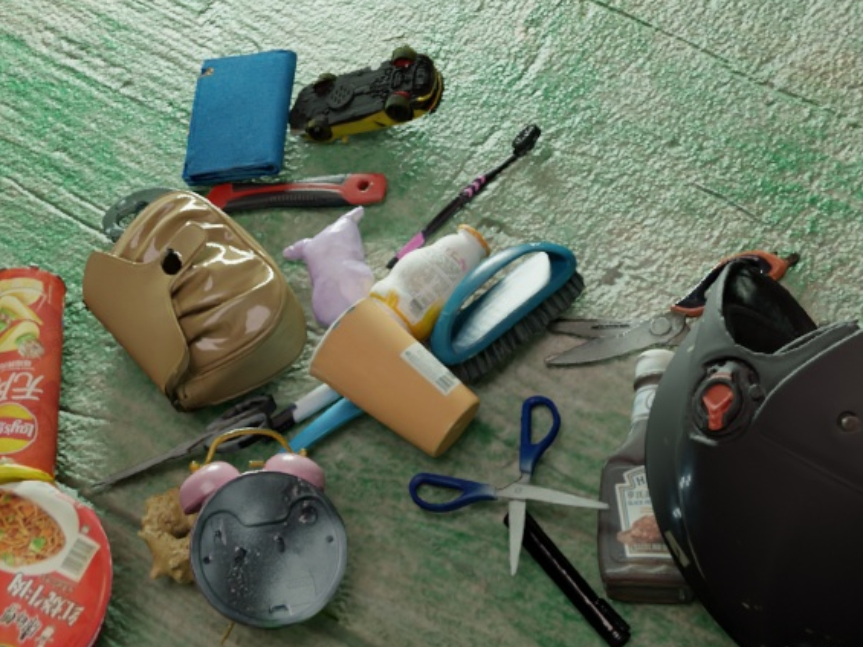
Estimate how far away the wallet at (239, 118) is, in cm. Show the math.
Opposite edges: (238, 55), (238, 181)
Actual span across the line of sight ≈ 11.9 cm
Apparent span = 181 - 55 = 126 px
Focal length ≈ 1400 px
Distance from the camera = focal length · actual span / apparent span = 1400 · 11.9 / 126 = 132.2 cm
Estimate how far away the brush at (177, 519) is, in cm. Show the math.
Opposite edges: (149, 577), (309, 458)
Actual span across the line of sight ≈ 15.9 cm
Apparent span = √((309 - 149)² + (577 - 458)²) = 199 px
Distance from the camera = focal length · actual span / apparent span = 1400 · 15.9 / 199 = 111.9 cm
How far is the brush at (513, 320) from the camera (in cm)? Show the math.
Opposite edges: (438, 360), (569, 248)
Actual span across the line of sight ≈ 13.8 cm
Apparent span = √((569 - 438)² + (360 - 248)²) = 172 px
Distance from the camera = focal length · actual span / apparent span = 1400 · 13.8 / 172 = 112.3 cm
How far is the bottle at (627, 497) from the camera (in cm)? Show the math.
Opposite edges: (645, 350), (664, 603)
Actual span across the line of sight ≈ 18.9 cm
Apparent span = √((664 - 645)² + (603 - 350)²) = 254 px
Distance from the camera = focal length · actual span / apparent span = 1400 · 18.9 / 254 = 104.2 cm
